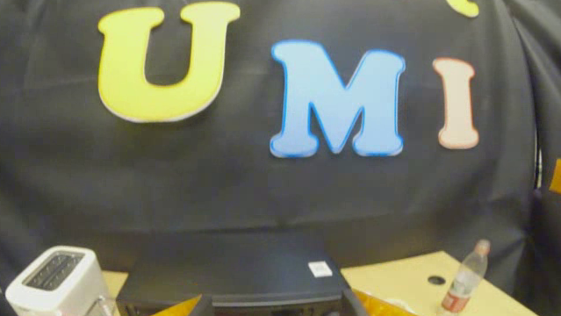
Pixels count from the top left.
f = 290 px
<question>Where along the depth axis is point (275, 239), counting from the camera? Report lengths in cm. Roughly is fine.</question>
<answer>53 centimetres</answer>
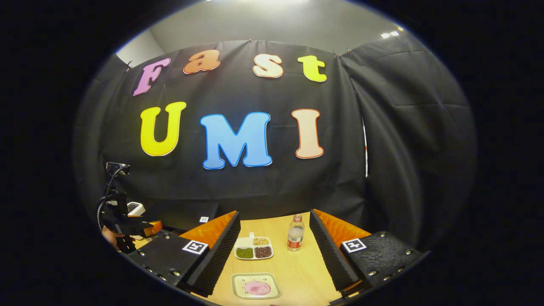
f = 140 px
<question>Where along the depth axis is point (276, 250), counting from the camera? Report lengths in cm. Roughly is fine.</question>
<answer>44 centimetres</answer>
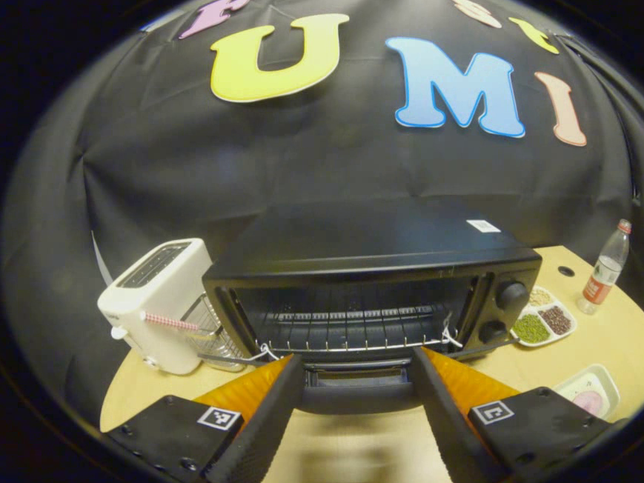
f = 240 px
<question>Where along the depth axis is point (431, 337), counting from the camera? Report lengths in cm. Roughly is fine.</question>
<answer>28 centimetres</answer>
